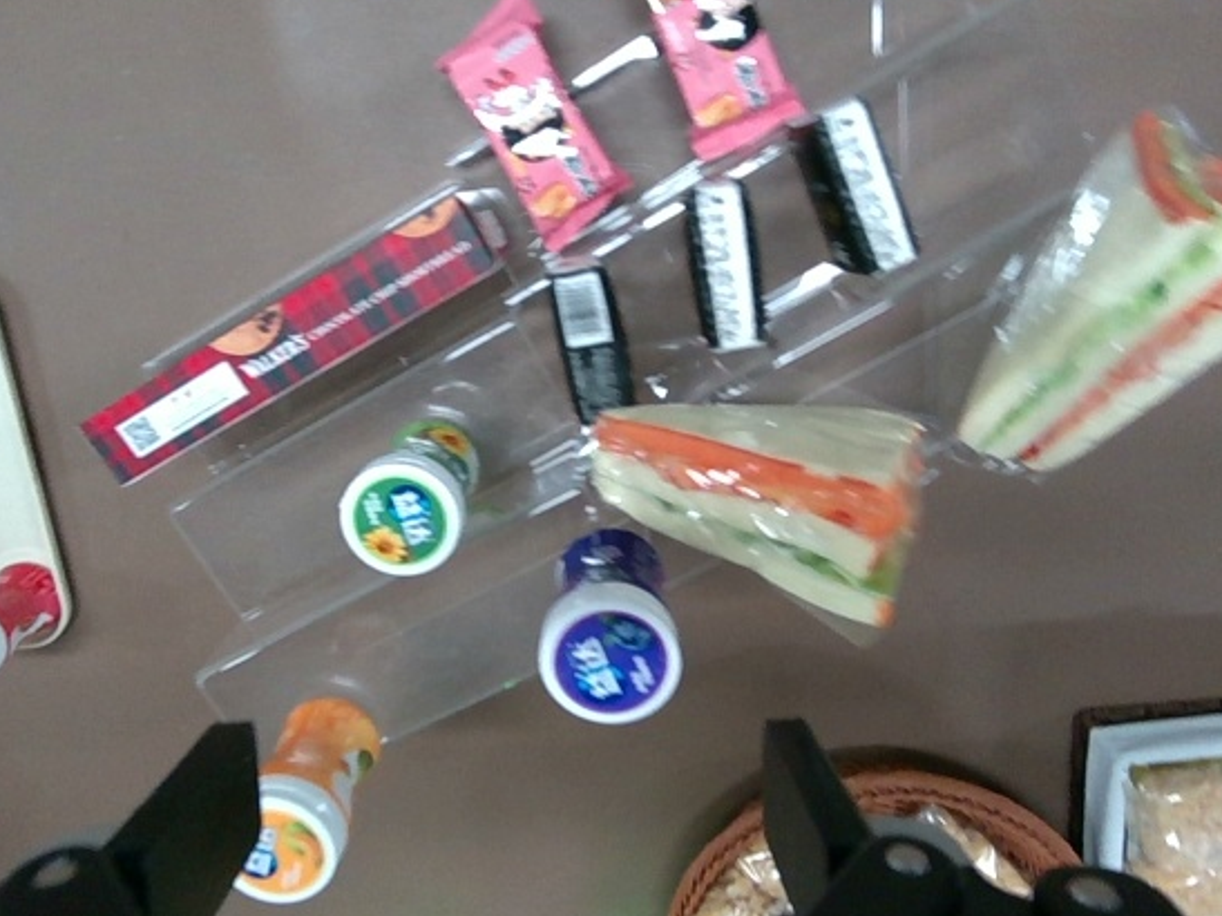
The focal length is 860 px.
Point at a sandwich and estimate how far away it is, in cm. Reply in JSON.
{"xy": [1156, 280], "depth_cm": 28.5}
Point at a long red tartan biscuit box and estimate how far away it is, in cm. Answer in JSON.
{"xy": [436, 253], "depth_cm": 41.8}
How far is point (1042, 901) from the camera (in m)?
0.091
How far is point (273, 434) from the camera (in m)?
0.535
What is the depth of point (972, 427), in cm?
37.5
